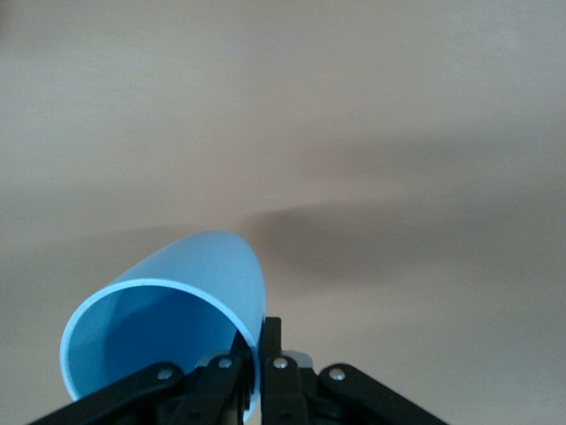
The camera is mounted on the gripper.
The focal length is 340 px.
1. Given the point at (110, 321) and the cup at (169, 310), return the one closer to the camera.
The point at (110, 321).
